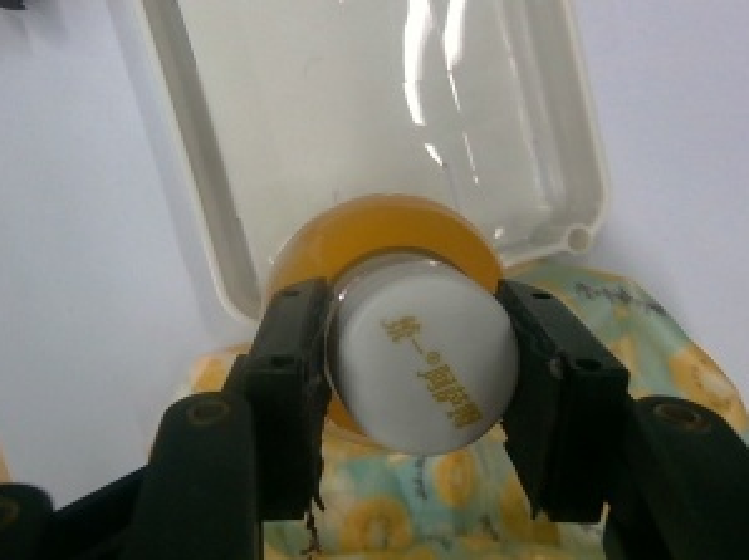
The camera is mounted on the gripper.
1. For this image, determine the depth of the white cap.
It's 8.8 centimeters away.
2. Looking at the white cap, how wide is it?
About 3.1 centimeters across.
